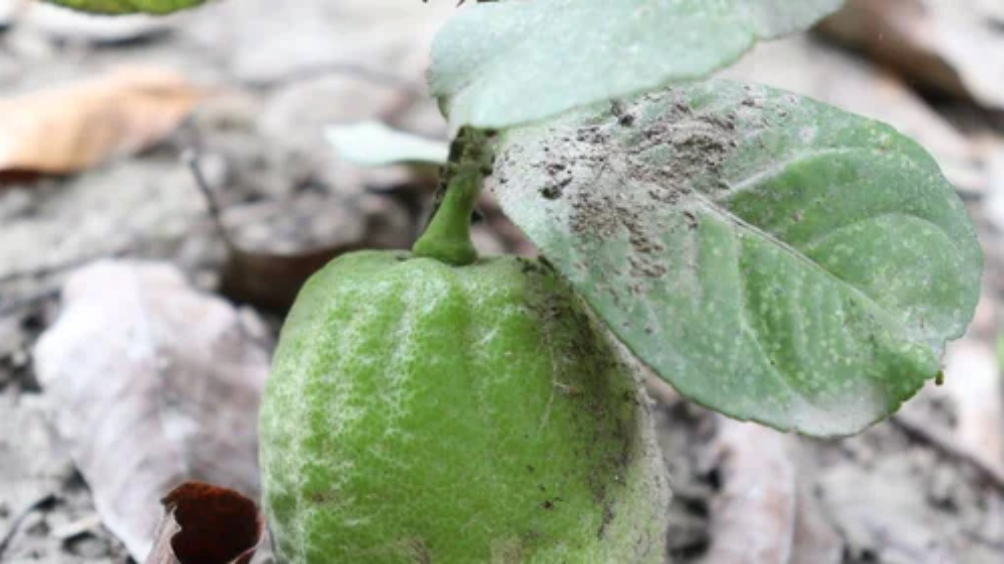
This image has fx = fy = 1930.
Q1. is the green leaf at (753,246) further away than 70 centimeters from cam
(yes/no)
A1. No.

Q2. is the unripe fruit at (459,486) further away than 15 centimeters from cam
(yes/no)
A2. Yes.

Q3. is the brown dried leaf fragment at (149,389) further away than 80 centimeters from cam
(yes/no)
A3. No.

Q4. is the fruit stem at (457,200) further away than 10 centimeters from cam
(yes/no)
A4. Yes.

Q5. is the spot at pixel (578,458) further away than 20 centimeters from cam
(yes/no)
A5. Yes.

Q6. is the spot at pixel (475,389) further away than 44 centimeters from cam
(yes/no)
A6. No.

